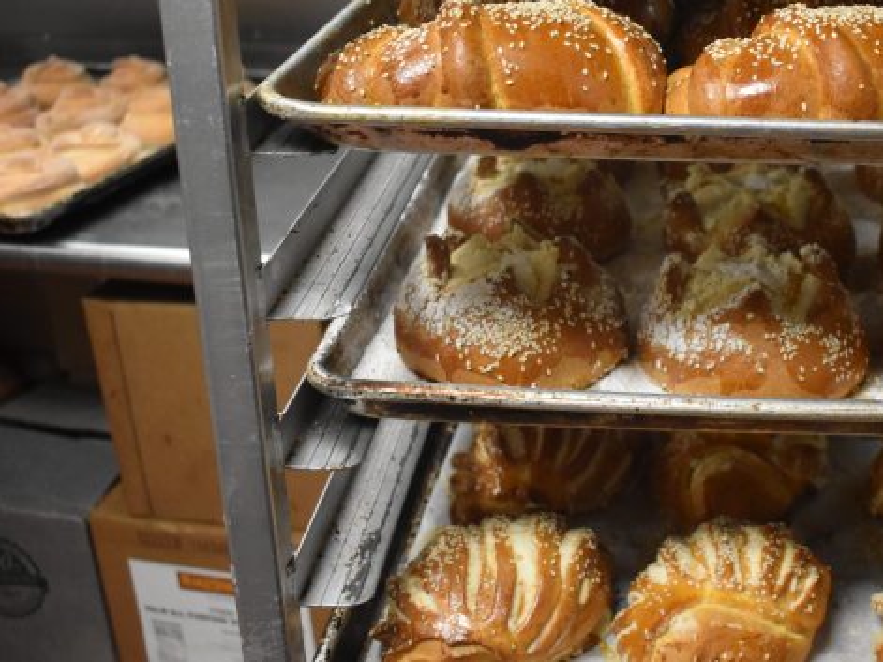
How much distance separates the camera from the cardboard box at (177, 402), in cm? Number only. 131.4
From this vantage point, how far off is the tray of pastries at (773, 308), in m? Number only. 0.944
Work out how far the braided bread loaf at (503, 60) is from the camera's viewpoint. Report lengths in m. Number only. 0.852
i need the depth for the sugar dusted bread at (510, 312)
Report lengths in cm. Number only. 94.4
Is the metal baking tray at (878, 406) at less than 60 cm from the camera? No
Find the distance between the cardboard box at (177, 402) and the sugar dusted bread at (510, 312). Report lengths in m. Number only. 0.468
